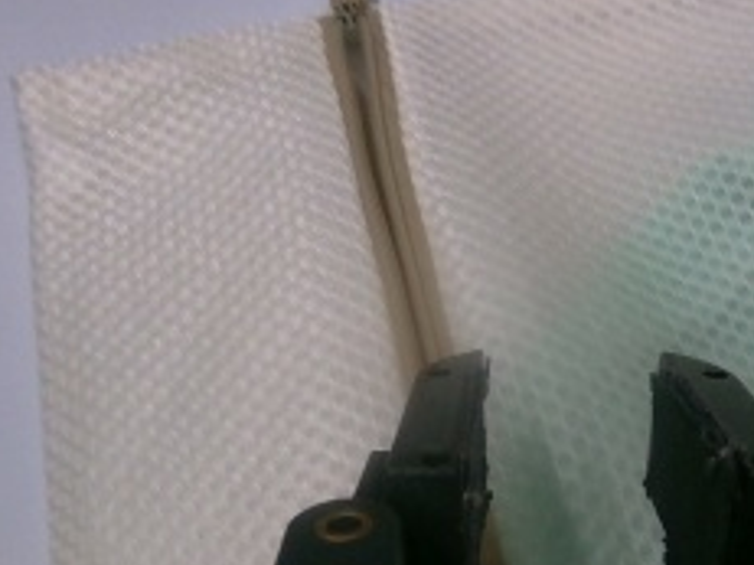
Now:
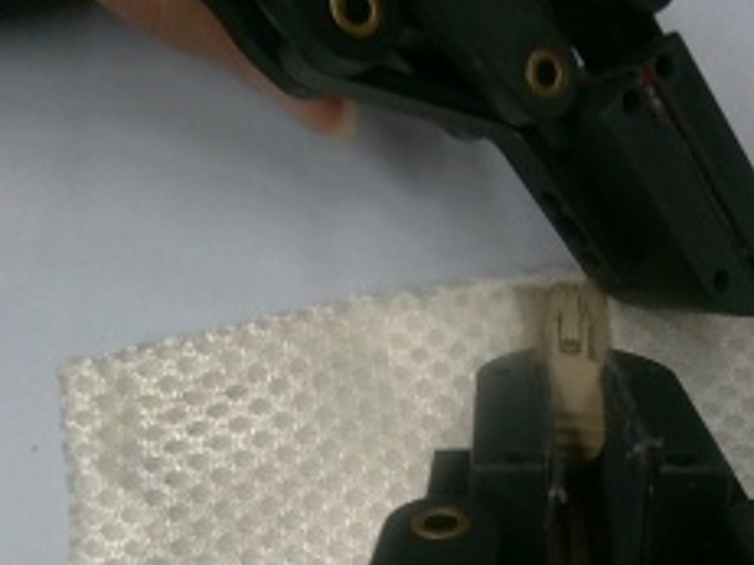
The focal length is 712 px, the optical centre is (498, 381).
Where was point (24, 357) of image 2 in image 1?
out of view
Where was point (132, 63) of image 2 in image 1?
out of view
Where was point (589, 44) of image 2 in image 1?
out of view
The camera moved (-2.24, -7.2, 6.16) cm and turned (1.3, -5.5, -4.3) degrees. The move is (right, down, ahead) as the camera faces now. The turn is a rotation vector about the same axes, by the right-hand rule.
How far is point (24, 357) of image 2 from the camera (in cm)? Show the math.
Match in image 1: out of view, so can't triangulate
Depth by eye ~ 12.7 cm
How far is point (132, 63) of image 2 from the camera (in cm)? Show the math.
Match in image 1: out of view, so can't triangulate
Depth by eye ~ 14.8 cm
